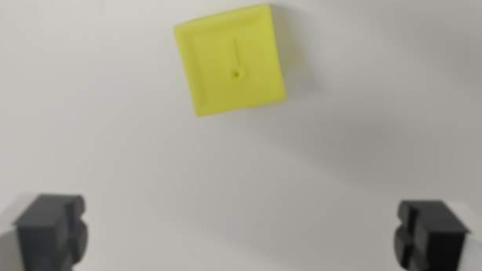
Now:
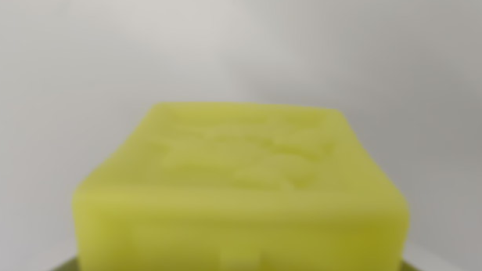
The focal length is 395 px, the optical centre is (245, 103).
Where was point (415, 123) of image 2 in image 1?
[353, 24]
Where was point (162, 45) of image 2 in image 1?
[169, 14]
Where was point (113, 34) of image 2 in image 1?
[136, 16]
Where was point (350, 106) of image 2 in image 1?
[306, 24]
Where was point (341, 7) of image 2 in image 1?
out of view
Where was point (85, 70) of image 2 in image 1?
[124, 45]
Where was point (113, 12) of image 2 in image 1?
[133, 1]
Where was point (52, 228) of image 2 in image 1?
[126, 164]
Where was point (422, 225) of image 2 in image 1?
[382, 98]
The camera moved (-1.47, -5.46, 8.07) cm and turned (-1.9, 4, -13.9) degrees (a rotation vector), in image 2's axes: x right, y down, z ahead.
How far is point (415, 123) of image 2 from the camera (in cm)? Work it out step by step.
Same point in image 1: (353, 24)
Lens distortion: small
Corrected for the turn = (353, 24) rotated by (1.9, -4, 13.9) degrees = (342, 37)
Parallax in y = 37 - 123 = -86 px
Pixels from centre = 37 - 103 = -66 px
Depth = (focal length * move down - pixels from centre * move ahead) / parallax = (395 * (-5.46) - (-66) * 8.07) / (-86) = (-2156.7 - (-532.62)) / (-86) = -1624.08 / (-86) = 18.9 cm
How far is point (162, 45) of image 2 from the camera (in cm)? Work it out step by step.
Same point in image 1: (169, 14)
Lens distortion: small
Corrected for the turn = (169, 14) rotated by (1.9, -4, 13.9) degrees = (165, -21)
Parallax in y = -21 - 45 = -66 px
Pixels from centre = -21 - 103 = -124 px
Depth = (focal length * move down - pixels from centre * move ahead) / parallax = (395 * (-5.46) - (-124) * 8.07) / (-66) = (-2156.7 - (-1000.68)) / (-66) = -1156.02 / (-66) = 17.5 cm
